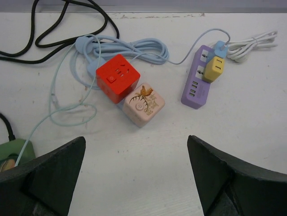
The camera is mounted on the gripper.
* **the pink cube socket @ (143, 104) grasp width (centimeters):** 7.5
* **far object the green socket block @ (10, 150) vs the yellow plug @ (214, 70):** yellow plug
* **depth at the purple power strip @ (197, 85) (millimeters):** 397
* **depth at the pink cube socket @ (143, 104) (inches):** 11.9
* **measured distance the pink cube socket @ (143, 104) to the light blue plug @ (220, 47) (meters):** 0.230
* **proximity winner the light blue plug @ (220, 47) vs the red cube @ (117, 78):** red cube
